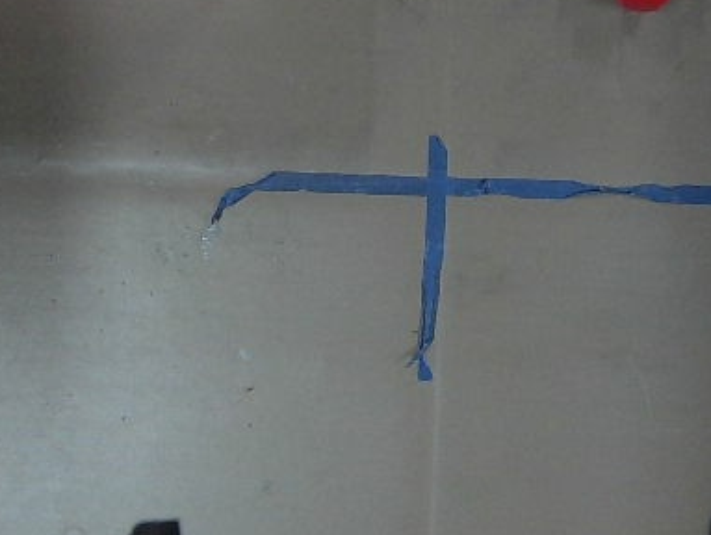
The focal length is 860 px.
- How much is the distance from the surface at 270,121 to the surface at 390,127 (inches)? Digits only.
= 2.5
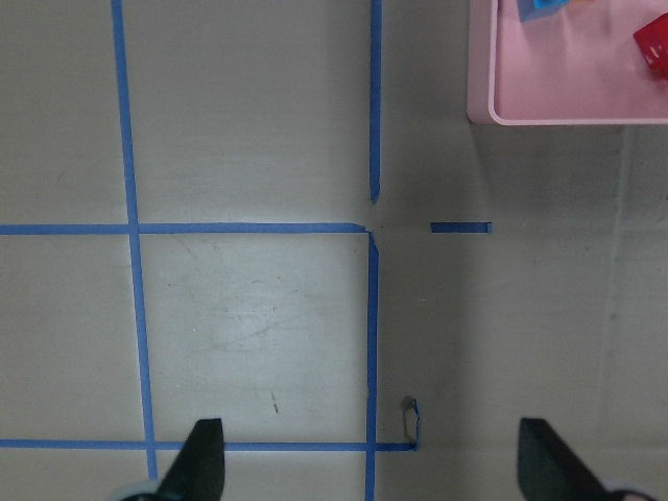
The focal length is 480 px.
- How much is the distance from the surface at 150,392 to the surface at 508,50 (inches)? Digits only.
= 19.5
